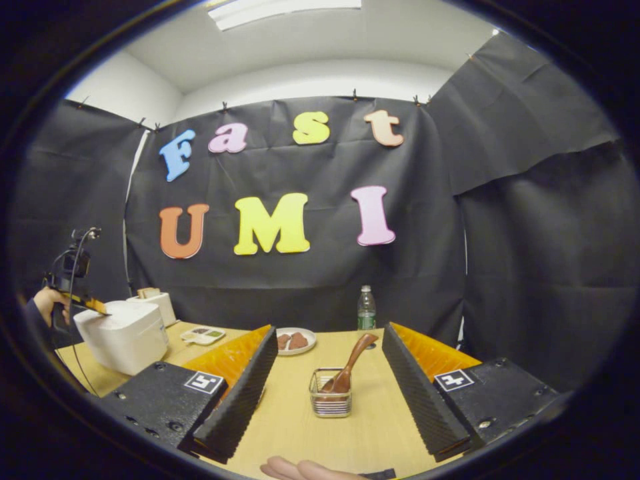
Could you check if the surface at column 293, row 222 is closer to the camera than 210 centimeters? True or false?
true
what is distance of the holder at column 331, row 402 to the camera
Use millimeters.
274
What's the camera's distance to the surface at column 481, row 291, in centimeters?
72.2
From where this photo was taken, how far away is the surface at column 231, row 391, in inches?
2.5
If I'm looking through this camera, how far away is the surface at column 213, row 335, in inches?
26.5
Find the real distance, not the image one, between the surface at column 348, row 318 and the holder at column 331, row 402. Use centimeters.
61.3
